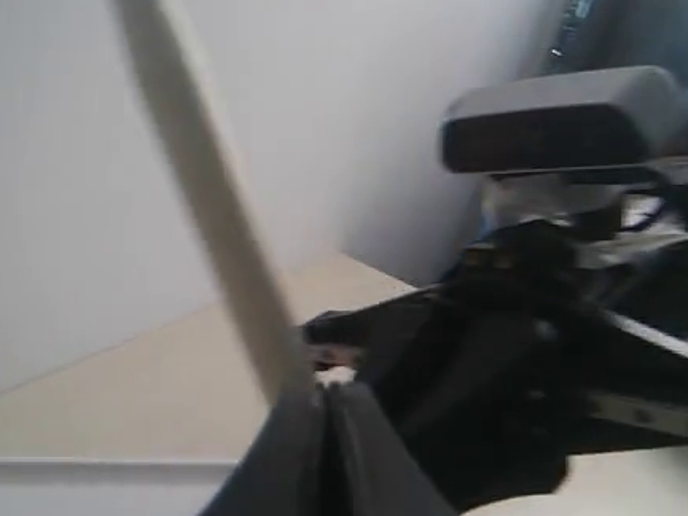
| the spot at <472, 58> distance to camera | 1195 millimetres. |
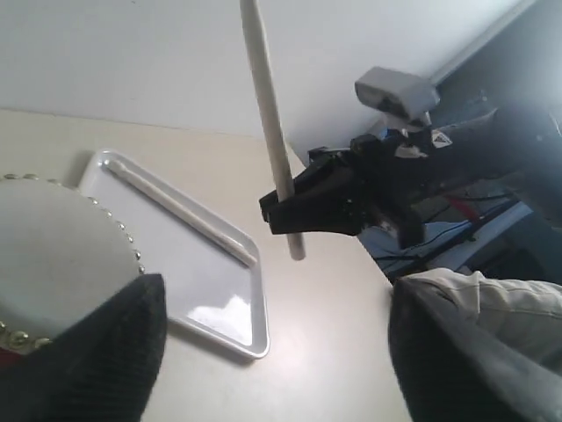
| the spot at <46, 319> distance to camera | 231 millimetres. |
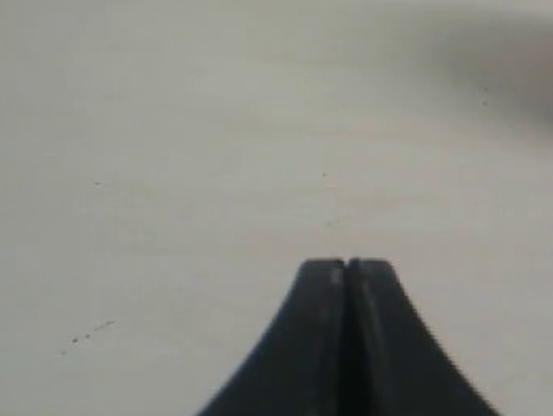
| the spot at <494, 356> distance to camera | 331 millimetres. |
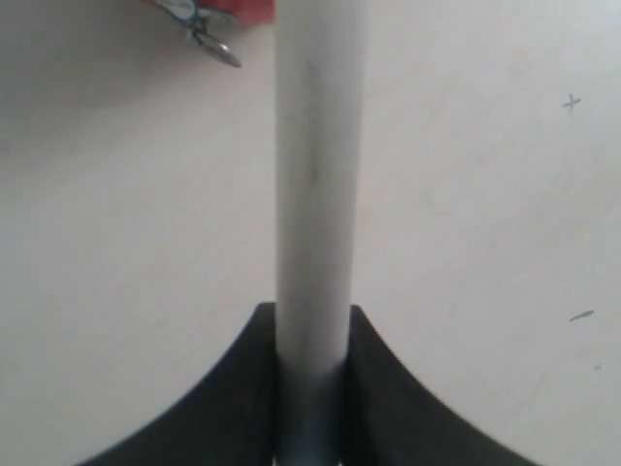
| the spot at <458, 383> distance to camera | 243 millimetres. |
